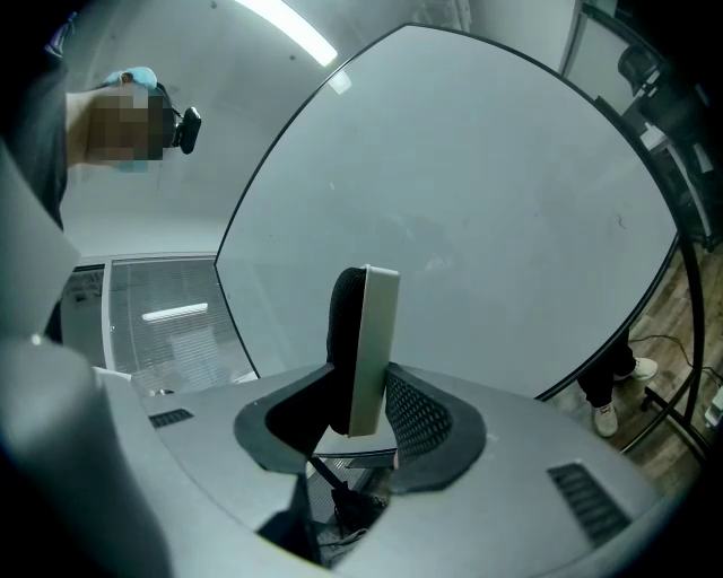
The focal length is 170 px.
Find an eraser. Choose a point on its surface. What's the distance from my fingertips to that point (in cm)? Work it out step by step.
Where the fingertips would meet: pixel (351, 366), depth ≈ 10.7 cm
Eraser: pixel (364, 340), depth ≈ 9.1 cm
Forward = object depth - fingertip depth = 9.1 - 10.7 = -1.6 cm
Right of the fingertips ≈ 0.8 cm
Down from the fingertips ≈ -2.3 cm
Total distance = sqrt(forward^2 + right^2 + down^2) = sqrt((-1.6)^2 + 0.8^2 + (-2.3)^2) = 2.9 cm
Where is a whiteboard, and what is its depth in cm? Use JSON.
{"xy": [486, 204], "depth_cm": 19.1}
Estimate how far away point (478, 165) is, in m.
0.188
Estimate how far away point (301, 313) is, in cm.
34.8
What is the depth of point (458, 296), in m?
0.218
